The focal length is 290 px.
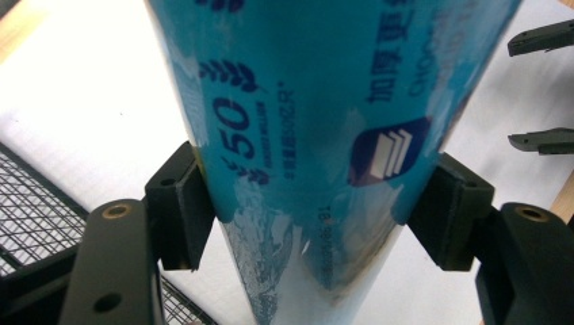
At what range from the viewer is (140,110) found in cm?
28.0

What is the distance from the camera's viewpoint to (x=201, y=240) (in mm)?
85

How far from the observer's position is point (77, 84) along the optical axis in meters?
0.285

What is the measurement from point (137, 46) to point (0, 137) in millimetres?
152

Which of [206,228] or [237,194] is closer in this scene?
[237,194]

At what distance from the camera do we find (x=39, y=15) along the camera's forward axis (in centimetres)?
30.0

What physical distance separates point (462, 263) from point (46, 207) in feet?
1.048

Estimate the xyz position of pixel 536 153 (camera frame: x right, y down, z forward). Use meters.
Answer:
(0.235, -0.009, 0.275)

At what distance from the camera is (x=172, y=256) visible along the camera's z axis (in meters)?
0.079

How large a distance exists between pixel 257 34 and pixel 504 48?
354mm

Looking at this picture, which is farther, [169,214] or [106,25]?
[106,25]

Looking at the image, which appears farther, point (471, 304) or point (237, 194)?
point (471, 304)

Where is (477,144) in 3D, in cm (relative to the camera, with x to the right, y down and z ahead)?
(17.9, -1.8, 27.6)

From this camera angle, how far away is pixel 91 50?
0.956 ft

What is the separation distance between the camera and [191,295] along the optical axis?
0.827 ft

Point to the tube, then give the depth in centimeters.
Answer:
(325, 122), 4.9 centimeters

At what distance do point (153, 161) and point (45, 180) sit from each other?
9.9 centimetres

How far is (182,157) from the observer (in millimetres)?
87
